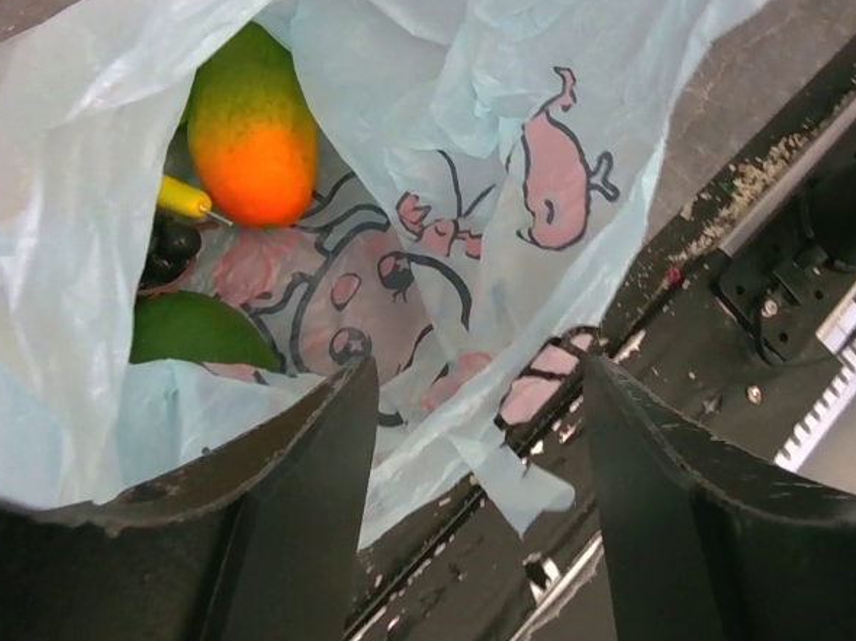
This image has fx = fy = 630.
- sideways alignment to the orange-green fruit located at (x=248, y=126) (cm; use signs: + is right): -11
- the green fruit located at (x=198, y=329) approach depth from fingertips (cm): 8
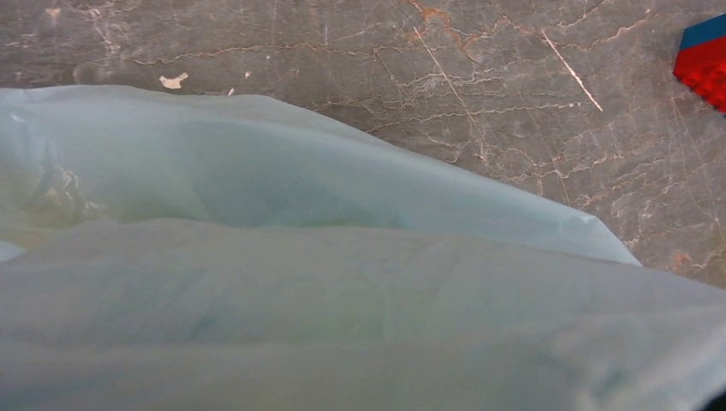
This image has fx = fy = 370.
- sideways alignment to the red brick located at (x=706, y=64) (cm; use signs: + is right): +24
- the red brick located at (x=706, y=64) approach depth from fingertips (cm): 16
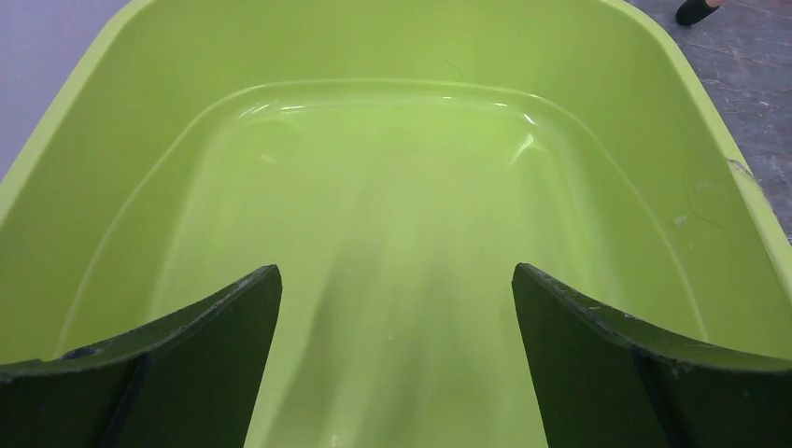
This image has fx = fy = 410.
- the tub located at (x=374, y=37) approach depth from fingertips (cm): 16
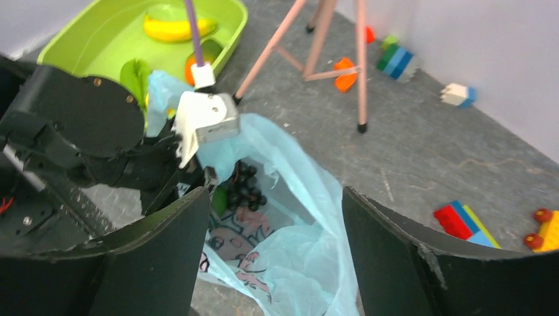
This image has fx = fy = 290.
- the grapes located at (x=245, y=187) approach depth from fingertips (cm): 18
